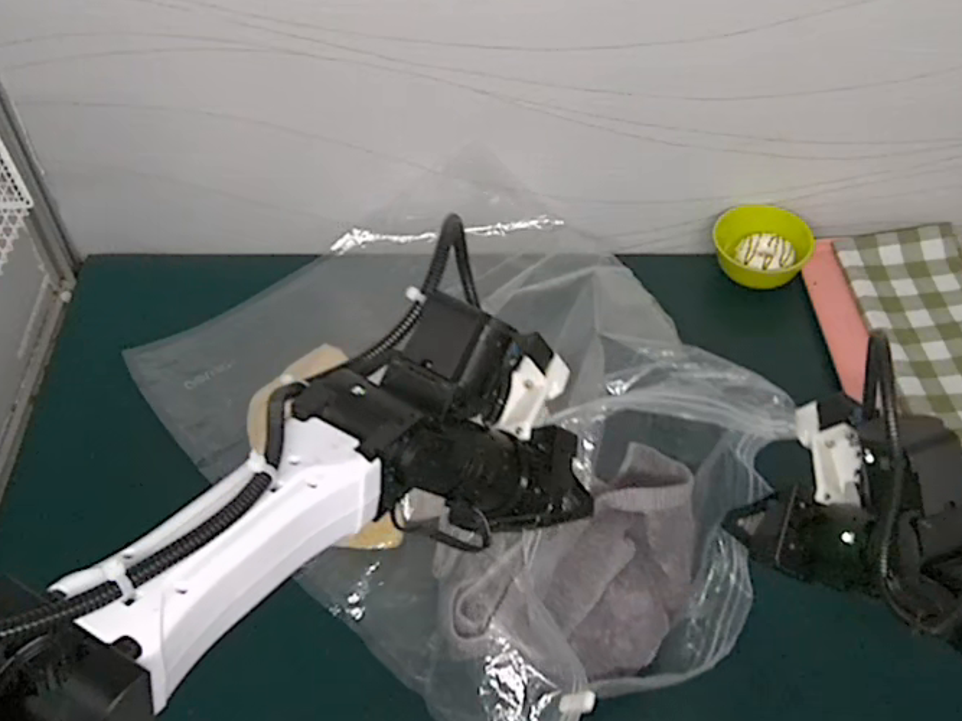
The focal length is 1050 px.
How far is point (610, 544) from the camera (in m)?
0.856
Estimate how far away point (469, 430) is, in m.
0.716
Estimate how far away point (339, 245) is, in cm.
123.4
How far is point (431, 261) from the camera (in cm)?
69.5
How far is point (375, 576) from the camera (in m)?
0.954
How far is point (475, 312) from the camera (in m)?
0.670
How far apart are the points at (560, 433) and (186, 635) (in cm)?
32.5
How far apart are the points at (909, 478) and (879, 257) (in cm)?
59.5
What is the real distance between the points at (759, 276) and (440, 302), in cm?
61.2
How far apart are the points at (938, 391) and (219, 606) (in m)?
0.846
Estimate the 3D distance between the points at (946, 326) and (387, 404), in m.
0.770
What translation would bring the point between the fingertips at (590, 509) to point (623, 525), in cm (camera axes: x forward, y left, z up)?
4.0, -3.0, -1.9
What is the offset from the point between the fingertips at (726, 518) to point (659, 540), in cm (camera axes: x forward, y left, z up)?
-0.6, 5.7, -1.7
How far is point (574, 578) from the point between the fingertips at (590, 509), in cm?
6.7
